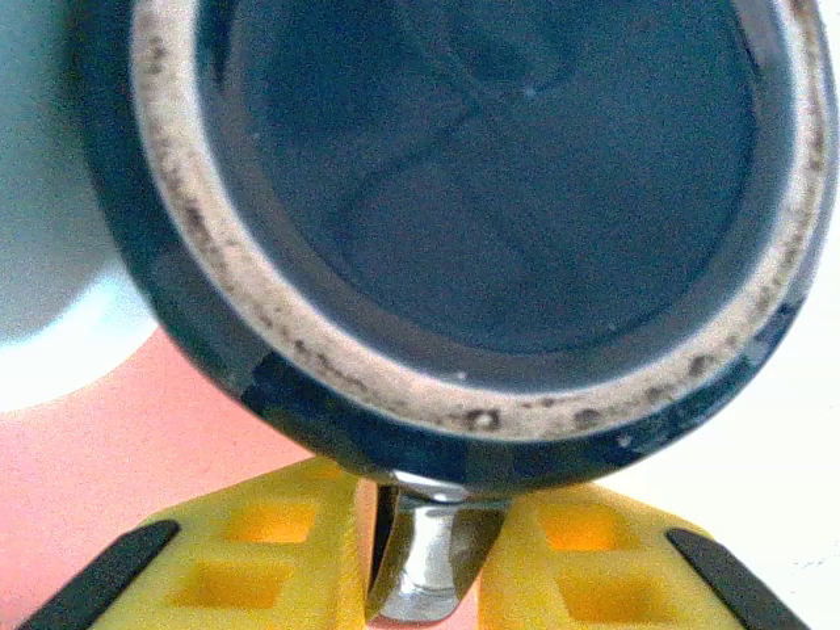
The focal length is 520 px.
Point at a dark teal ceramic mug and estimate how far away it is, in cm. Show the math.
Pixel: (482, 243)
Endpoints: (137, 278), (809, 278)
Span in pixels = 809 - 137 = 672 px
Real span ≈ 6.6 cm
Distance = focal length * real span / span in pixels = 520 * 6.6 / 672 = 5.1 cm
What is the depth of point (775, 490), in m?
0.181
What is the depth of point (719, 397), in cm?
5.1
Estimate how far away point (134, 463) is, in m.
0.114
